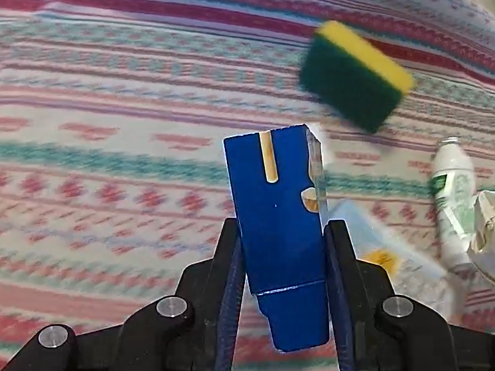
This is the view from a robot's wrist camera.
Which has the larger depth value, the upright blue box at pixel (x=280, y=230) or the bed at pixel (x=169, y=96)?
The bed.
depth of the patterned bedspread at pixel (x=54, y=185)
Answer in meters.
0.232 meters.
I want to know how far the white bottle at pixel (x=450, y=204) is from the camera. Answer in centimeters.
29.8 centimeters.
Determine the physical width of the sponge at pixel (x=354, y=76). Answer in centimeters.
8.5 centimeters.
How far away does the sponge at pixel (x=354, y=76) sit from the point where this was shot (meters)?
0.311 meters.
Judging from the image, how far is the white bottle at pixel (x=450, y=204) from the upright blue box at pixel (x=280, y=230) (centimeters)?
22.9 centimeters.
